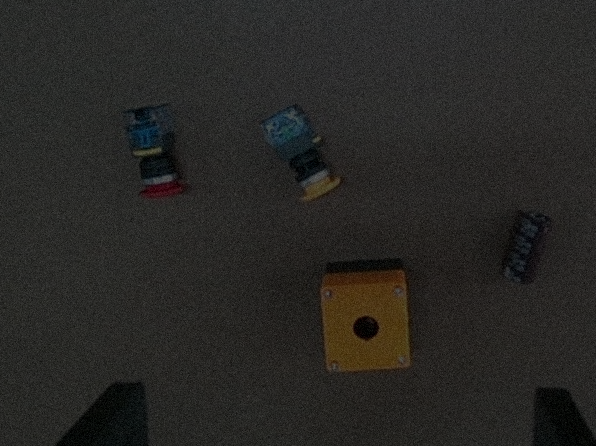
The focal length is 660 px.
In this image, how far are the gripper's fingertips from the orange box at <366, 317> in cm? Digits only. 41.4
